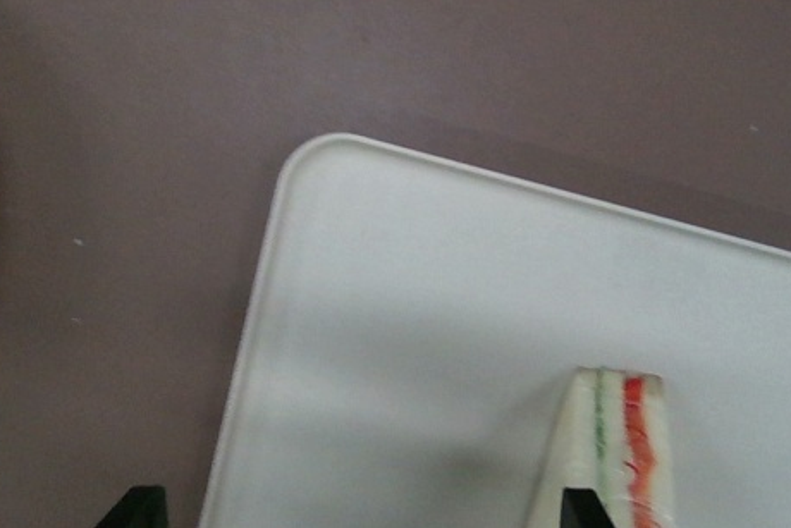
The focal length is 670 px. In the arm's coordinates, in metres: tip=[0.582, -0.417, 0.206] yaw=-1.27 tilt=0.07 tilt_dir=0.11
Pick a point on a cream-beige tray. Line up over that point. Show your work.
Cream-beige tray: pixel (398, 343)
Spot straight below the gripper: (390, 342)
Offset right in the picture ≈ 0.004 m
Offset up in the picture ≈ 0.000 m
Picture right, in the arm's axes = (cos(yaw), sin(yaw)) = (cos(-1.27), sin(-1.27)) = (0.296, -0.955)
Picture up, in the arm's axes = (-sin(yaw), cos(yaw)) = (0.955, 0.296)
Move = offset right × picture right + offset up × picture up = 0.004 × (0.296, -0.955) + 0.000 × (0.955, 0.296) = (0.001, -0.004) m
Target = tip + move = (0.582, -0.417) + (0.001, -0.004) = (0.583, -0.421) m
Length of the move = √(0.001² + (-0.004)²) = 0.004 m
Already lined up (within 0.02 m)? 0.004 < 0.02, so yes
